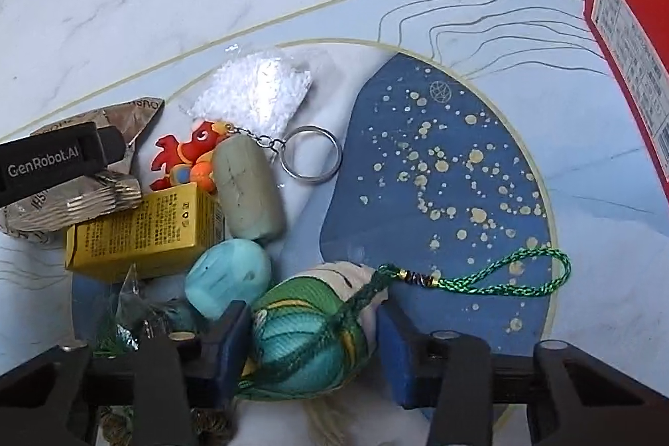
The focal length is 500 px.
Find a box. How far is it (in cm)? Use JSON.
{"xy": [176, 223], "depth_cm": 21.3}
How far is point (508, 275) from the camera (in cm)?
19.5
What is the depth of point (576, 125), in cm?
21.2
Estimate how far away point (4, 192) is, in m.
0.133
